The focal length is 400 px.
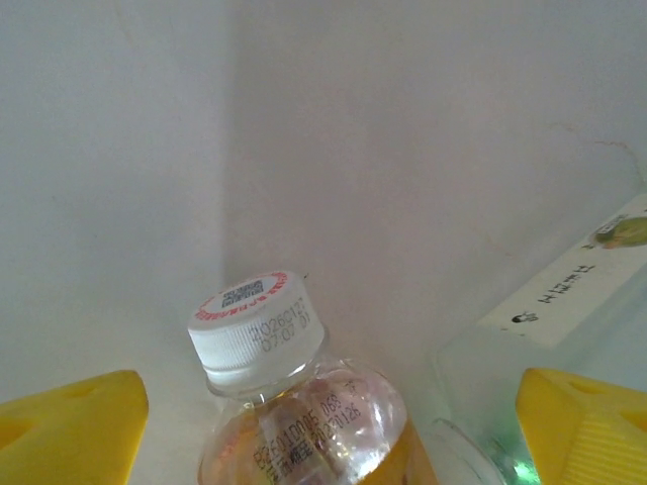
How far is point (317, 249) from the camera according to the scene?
5.41 inches

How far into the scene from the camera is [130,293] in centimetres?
11.2

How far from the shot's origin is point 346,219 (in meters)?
0.142

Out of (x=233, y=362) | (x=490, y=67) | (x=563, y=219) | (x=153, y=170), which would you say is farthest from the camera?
(x=563, y=219)

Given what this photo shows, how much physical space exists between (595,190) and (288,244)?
6.90 inches

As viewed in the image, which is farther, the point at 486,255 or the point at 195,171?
the point at 486,255

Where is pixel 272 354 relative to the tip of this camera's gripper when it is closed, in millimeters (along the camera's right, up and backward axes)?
(-13, 10, 6)

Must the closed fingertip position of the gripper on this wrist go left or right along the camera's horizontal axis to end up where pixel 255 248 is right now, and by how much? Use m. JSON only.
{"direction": "left", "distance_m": 0.024}

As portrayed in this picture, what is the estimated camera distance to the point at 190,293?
11.9 centimetres

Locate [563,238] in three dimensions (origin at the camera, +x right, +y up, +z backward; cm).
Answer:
(12.0, 0.1, -19.8)

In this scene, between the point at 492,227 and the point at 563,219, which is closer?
the point at 492,227

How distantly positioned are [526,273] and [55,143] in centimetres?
19.0

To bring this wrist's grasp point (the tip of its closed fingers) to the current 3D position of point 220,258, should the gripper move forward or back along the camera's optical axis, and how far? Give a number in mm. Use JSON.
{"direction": "forward", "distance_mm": 29}

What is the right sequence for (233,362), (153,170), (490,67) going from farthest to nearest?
(490,67) > (153,170) > (233,362)

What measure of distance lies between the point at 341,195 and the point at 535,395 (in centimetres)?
8.4

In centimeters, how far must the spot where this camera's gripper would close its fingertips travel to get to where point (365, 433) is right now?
1.2

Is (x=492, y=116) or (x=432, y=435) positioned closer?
(x=432, y=435)

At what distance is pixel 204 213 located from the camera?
4.72 inches

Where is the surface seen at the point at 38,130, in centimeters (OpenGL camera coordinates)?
(-7.3, 2.8, -10.0)

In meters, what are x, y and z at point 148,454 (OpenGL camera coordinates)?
(-0.052, -0.063, -0.116)

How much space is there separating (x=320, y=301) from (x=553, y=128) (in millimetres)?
144

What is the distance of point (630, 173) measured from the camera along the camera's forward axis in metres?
0.221

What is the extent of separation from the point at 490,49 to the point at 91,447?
7.53 inches

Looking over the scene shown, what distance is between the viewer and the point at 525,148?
7.14 inches

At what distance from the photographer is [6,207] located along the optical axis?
9.8 cm

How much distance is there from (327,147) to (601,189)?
6.46 inches

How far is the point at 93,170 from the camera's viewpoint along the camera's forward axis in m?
0.106
